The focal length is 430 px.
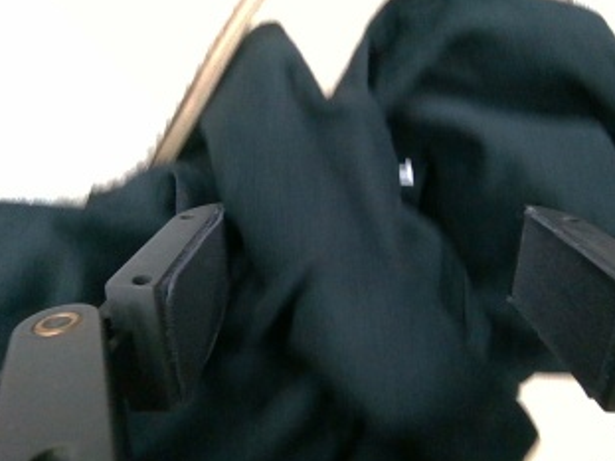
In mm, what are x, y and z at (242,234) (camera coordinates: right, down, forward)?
(-18, 1, 124)

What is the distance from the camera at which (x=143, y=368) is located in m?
0.076

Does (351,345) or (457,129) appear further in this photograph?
(457,129)

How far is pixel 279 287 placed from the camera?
4.74 inches

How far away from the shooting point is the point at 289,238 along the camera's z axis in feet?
0.396

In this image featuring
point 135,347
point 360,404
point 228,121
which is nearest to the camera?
point 135,347

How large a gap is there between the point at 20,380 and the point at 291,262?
0.070m

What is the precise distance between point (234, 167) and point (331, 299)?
0.048 meters

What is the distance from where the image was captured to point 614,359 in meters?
0.067

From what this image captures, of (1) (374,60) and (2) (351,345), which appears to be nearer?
(2) (351,345)

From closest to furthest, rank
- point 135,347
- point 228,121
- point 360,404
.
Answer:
point 135,347, point 360,404, point 228,121

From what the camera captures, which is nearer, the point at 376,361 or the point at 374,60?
the point at 376,361

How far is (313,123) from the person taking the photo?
13.9cm

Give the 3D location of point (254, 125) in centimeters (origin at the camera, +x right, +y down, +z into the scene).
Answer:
(-1.6, -3.2, 13.4)

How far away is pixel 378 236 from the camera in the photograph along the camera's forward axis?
128mm

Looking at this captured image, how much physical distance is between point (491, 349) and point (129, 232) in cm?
13.2

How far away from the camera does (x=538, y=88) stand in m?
0.151

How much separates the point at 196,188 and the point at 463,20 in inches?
4.36

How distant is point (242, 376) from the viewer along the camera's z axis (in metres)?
0.130

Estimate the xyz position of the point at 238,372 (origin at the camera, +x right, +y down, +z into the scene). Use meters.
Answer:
(-0.020, 0.043, 0.130)

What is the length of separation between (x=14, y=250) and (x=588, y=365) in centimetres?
15.0

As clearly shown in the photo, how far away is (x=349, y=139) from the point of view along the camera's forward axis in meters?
0.137

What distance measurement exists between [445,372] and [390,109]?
92mm
